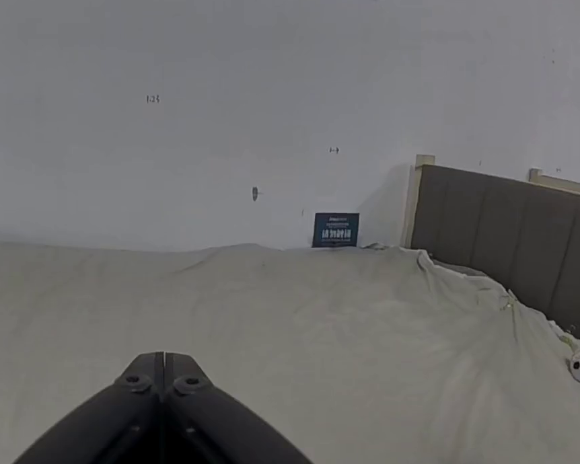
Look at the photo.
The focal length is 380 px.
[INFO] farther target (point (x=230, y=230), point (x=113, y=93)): point (x=230, y=230)
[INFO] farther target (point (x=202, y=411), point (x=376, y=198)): point (x=376, y=198)
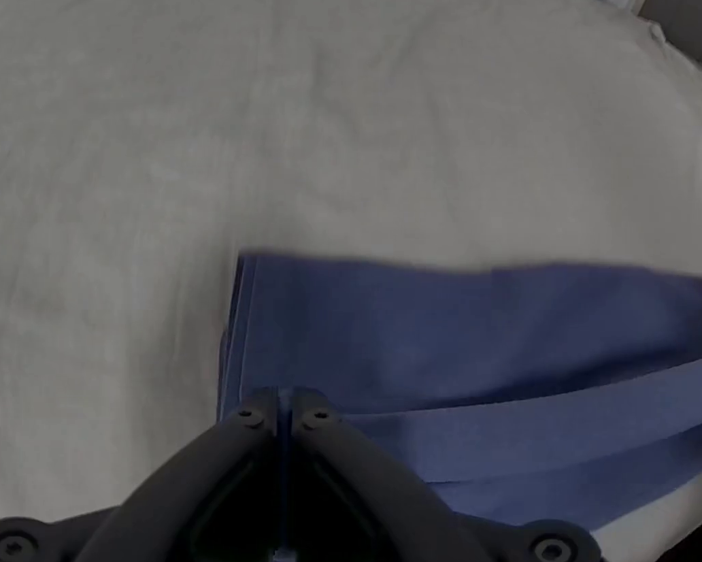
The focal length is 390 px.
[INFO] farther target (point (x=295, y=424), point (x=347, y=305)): point (x=347, y=305)
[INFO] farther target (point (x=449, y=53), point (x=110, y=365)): point (x=449, y=53)
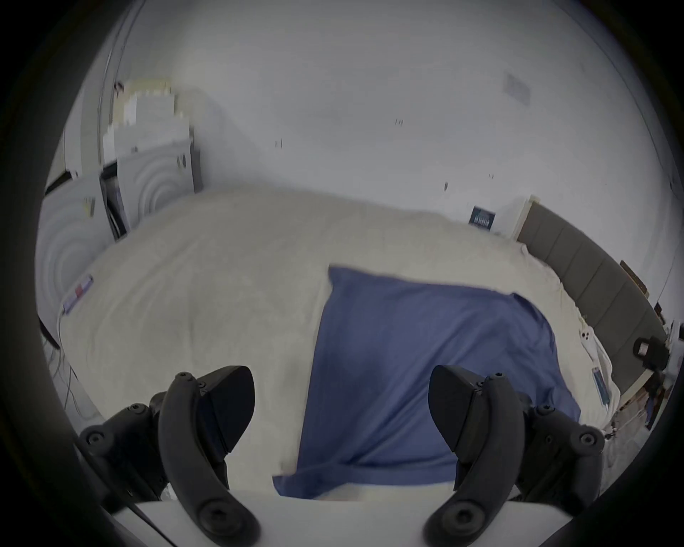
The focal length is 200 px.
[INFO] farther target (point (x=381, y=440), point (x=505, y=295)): point (x=505, y=295)
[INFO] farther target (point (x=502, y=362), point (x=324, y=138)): point (x=324, y=138)
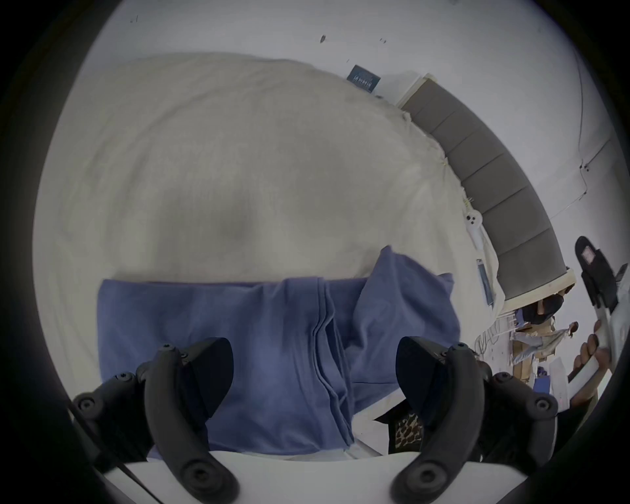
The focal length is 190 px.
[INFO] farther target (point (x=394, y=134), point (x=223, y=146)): point (x=394, y=134)
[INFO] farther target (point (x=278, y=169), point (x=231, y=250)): point (x=278, y=169)
